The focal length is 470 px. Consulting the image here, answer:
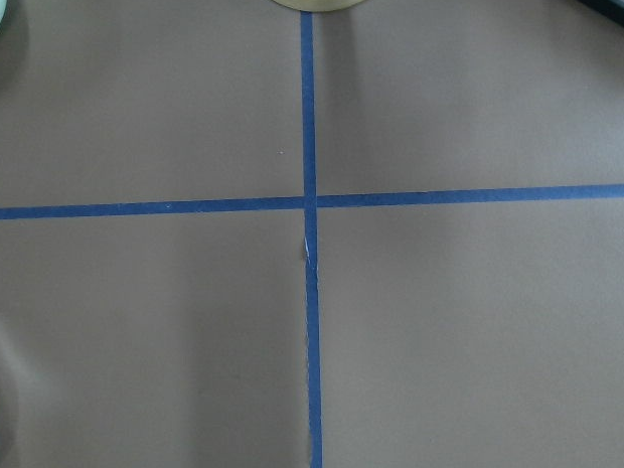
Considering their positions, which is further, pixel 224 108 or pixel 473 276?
pixel 224 108

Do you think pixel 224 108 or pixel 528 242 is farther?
pixel 224 108

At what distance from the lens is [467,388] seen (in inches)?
14.01

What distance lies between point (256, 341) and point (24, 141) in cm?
26.5

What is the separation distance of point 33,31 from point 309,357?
370 mm

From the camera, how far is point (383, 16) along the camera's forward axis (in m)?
0.379

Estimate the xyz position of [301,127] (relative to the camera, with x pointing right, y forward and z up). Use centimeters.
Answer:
(-0.9, 37.9, 8.7)

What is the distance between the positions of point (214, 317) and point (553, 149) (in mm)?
297

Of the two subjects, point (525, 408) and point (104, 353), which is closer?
point (525, 408)

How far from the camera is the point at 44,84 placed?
40.3 cm

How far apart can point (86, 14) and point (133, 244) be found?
0.675ft

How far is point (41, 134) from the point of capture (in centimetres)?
40.0

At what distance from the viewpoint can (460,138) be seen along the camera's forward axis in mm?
367

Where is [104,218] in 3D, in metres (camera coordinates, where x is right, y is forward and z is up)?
(-0.175, 0.391, 0.013)

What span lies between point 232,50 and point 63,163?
17.3cm

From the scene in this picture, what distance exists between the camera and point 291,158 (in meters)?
0.379

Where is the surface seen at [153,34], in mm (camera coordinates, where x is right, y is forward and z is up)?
(-135, 396, 170)

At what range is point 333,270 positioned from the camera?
0.370m

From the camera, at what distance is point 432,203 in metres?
0.366

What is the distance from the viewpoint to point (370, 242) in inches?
14.52

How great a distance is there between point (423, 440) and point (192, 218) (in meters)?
0.252
